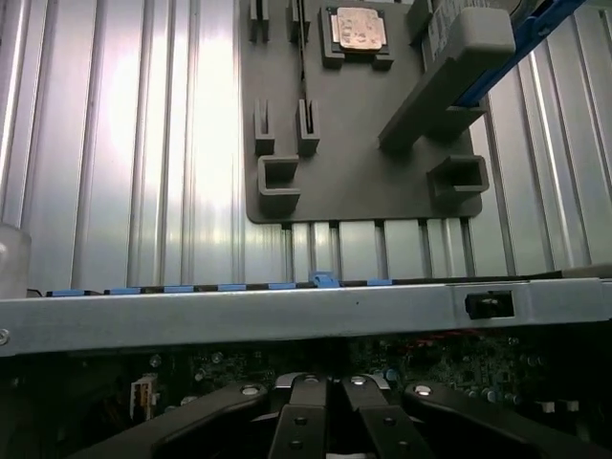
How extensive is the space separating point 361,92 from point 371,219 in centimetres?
12.2

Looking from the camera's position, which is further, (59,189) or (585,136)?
(585,136)

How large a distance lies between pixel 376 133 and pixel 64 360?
0.938ft

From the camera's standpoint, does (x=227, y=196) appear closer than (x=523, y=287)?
No

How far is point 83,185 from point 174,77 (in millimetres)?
122

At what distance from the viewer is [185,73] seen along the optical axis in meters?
0.34

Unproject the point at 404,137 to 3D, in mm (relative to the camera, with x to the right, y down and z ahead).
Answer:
(85, -82, 318)

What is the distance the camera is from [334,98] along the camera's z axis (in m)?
0.34

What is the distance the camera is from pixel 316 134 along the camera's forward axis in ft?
1.00

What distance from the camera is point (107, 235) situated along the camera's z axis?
29.3cm

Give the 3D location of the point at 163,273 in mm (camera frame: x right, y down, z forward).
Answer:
(-110, 30, 293)

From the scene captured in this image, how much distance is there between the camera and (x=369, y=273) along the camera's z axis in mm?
315

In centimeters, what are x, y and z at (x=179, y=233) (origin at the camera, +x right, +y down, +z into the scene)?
(-10.1, 0.0, 30.2)

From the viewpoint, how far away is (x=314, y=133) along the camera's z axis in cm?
30.5

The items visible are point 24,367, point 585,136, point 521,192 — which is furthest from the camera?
point 585,136

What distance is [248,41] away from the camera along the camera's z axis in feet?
1.14

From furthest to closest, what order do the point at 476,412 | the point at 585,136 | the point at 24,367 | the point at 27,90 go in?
the point at 585,136 → the point at 27,90 → the point at 24,367 → the point at 476,412

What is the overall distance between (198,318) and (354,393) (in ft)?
0.18

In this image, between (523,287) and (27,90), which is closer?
(523,287)

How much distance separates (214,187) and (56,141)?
0.439 feet

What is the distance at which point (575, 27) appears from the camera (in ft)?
1.35

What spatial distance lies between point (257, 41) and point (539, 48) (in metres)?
0.30

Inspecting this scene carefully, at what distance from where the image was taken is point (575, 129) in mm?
378
